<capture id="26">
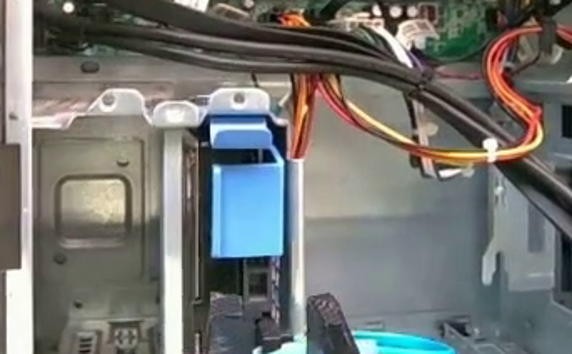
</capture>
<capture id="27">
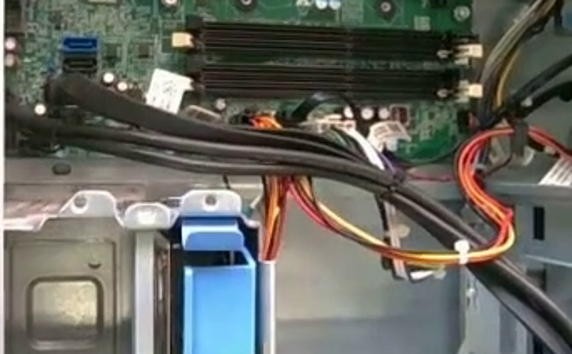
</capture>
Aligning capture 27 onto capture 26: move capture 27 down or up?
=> Up
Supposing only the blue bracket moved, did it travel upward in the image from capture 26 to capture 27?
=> No
